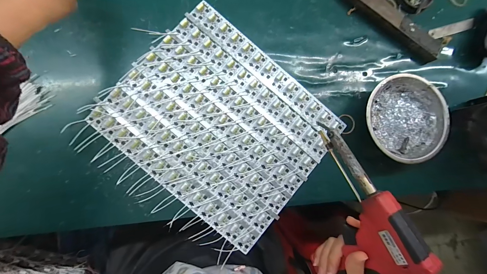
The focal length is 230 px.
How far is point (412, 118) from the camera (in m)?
0.324
